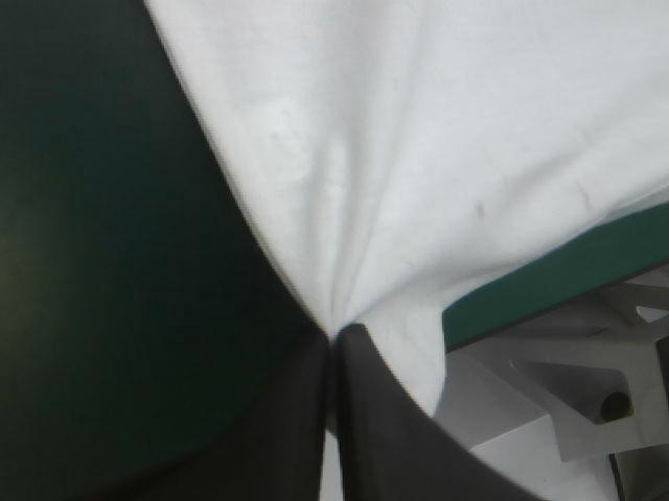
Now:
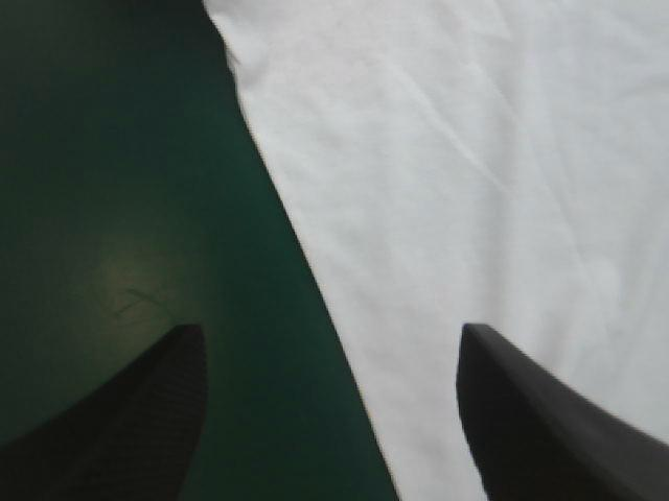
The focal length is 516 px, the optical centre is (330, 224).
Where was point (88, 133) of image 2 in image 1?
out of view
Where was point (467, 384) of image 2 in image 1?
on the gripper
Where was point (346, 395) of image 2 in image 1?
out of view
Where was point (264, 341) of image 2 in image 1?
out of view
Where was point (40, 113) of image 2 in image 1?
out of view
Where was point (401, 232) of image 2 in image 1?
out of view
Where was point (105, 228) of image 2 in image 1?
out of view
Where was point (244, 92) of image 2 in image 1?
out of view
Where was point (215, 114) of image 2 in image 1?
out of view
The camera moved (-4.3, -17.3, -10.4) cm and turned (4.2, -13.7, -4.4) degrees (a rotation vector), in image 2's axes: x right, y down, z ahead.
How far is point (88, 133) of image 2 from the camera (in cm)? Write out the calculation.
In image 1: out of view, so can't triangulate
Depth by eye: about 25.0 cm
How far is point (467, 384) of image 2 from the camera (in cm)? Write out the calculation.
In image 1: it moves with the camera, so can't triangulate
Depth by eye: about 11.1 cm
